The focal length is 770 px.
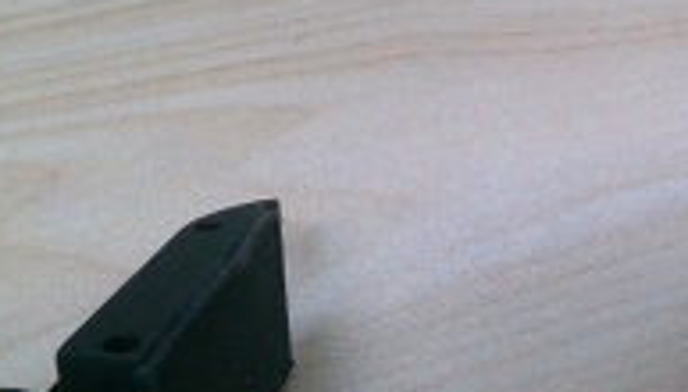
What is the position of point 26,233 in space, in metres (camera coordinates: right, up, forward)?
(-0.044, -0.006, 0.120)

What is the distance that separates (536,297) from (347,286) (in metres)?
0.026

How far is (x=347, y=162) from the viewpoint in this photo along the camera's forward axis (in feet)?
0.391

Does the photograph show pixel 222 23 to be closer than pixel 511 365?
No

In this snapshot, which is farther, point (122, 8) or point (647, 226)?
point (122, 8)

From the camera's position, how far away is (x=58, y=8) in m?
0.145

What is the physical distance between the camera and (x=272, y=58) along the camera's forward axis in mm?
132

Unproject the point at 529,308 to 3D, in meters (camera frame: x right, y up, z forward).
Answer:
(0.025, -0.015, 0.102)

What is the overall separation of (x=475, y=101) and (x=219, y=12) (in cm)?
4.8

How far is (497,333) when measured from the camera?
0.100 meters

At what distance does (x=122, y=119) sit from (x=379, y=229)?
1.82 inches

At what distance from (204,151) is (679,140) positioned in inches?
2.87

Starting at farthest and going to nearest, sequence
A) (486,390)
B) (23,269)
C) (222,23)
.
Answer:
(222,23)
(23,269)
(486,390)

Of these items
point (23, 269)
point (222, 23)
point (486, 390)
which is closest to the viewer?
point (486, 390)

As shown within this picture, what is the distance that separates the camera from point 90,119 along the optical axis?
130 millimetres

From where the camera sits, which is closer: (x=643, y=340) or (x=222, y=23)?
(x=643, y=340)

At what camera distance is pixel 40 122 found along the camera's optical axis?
131 mm

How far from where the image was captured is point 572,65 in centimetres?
12.3

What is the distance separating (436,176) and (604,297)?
31mm

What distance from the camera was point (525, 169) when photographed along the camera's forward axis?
0.374 feet

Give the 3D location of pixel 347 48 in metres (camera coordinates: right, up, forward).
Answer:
(0.001, 0.025, 0.132)

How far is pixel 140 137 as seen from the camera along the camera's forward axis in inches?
5.00

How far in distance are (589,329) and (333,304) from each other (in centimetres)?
3.5
